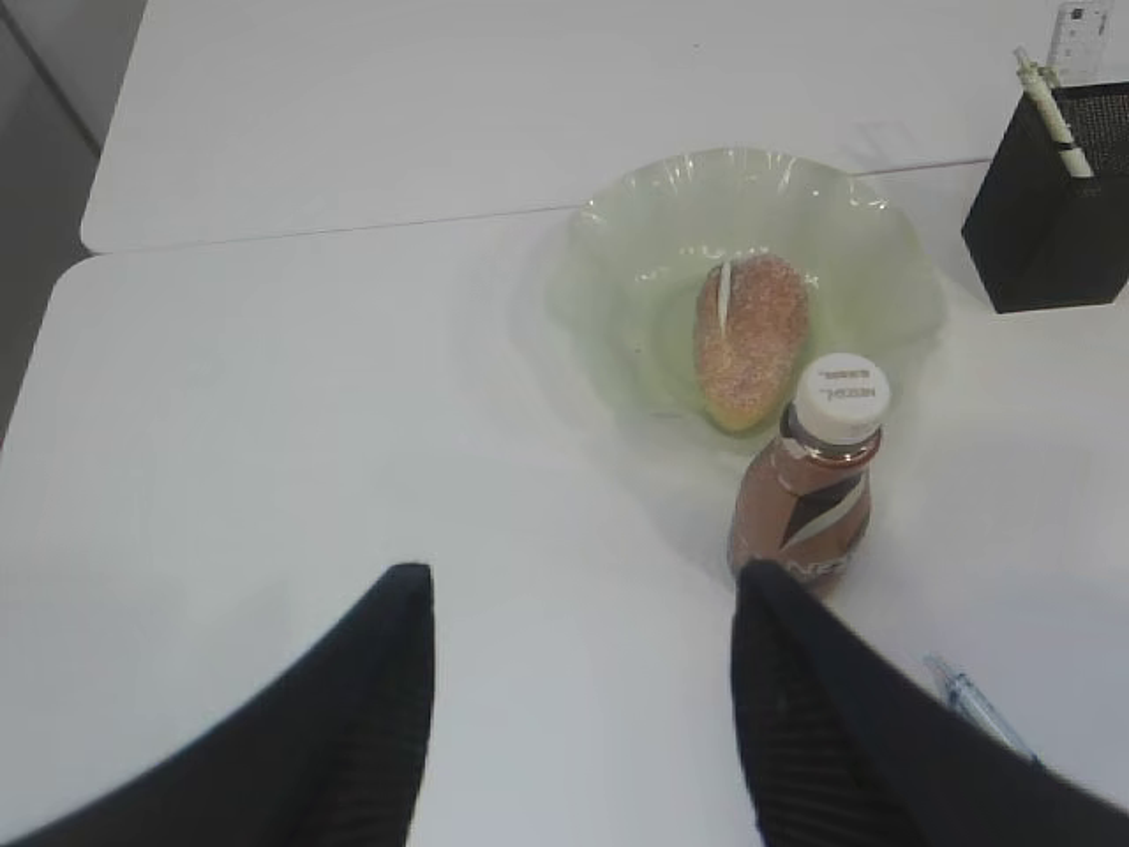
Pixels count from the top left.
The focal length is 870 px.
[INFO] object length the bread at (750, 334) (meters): 0.10
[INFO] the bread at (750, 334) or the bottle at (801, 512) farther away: bread
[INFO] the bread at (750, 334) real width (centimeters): 6
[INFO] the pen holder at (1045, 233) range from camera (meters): 0.48
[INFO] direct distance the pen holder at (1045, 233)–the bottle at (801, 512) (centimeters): 25
